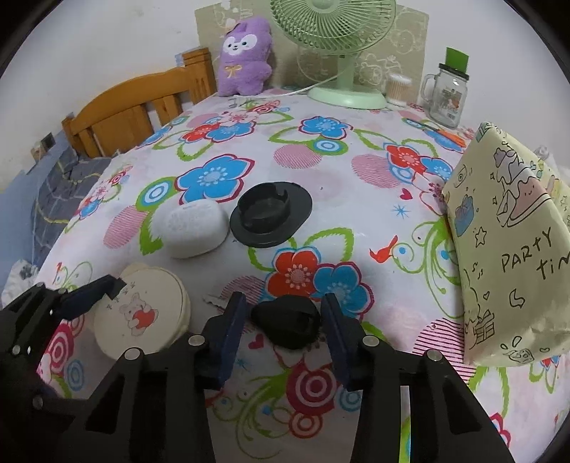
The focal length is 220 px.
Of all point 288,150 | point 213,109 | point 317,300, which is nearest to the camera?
point 317,300

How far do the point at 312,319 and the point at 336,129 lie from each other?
0.264 meters

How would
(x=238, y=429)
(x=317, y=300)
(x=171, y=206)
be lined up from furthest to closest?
(x=171, y=206)
(x=317, y=300)
(x=238, y=429)

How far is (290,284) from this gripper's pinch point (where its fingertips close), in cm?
1.3

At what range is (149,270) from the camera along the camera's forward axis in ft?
0.435

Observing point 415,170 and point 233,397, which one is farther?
point 415,170

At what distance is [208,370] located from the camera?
0.214ft

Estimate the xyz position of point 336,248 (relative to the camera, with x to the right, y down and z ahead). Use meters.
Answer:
(0.037, 0.003, 0.151)

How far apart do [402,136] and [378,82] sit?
29.2cm

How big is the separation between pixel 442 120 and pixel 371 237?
0.409 m

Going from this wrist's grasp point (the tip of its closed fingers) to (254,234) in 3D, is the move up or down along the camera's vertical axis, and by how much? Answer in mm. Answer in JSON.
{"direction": "up", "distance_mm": 43}

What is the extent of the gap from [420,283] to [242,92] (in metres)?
0.509

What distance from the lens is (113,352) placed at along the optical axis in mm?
89

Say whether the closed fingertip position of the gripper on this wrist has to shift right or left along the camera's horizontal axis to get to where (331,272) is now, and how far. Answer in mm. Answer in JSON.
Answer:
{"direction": "right", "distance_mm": 30}

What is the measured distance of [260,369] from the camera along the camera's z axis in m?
0.105

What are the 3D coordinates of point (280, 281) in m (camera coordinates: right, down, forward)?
(-0.002, 0.024, 0.138)

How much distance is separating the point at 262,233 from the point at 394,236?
3.98 inches

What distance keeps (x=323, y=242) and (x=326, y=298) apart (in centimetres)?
5.5

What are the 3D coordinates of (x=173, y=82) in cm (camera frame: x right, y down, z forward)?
(-32.6, -47.9, 45.7)

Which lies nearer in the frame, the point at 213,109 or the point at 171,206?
the point at 171,206

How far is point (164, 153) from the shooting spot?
0.266 metres

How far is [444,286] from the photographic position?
0.125 meters

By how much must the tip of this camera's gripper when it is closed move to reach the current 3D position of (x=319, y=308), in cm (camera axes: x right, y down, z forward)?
(2.0, 0.2, -0.4)

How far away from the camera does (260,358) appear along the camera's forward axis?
10.9 centimetres

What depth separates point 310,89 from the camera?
39.1cm

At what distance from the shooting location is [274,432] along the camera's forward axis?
3.25 inches

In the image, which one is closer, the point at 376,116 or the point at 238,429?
the point at 238,429
